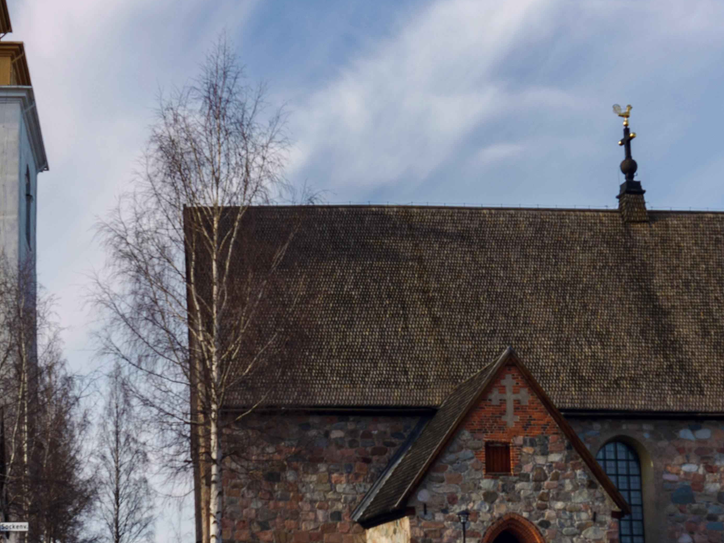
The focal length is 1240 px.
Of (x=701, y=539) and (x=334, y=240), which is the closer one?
(x=701, y=539)

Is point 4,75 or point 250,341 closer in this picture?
point 250,341

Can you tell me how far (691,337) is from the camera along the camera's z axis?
27.6 m

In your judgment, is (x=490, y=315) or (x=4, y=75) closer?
(x=490, y=315)

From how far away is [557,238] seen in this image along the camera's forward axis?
30727 mm

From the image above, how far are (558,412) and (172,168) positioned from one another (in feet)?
30.3

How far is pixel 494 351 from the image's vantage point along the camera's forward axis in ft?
89.0

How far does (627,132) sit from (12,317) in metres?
16.1

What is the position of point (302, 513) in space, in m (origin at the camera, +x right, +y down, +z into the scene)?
(-1.21, 4.94, 25.25)

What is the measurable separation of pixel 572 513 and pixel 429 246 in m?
10.2

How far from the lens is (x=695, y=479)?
84.0ft

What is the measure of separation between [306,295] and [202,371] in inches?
174

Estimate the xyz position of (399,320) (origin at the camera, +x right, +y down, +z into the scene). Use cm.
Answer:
(85, 110, 2785)

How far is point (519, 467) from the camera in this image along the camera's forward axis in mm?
21545

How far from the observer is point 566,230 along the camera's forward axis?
3098cm

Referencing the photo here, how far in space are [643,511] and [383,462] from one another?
5579 mm

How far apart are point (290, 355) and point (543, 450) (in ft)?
22.4

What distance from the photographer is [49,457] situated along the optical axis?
2959cm

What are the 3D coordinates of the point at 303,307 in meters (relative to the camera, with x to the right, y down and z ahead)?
(-1.28, 0.80, 27.60)

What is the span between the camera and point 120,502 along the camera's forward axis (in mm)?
49291

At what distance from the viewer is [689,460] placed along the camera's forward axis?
25.7 m
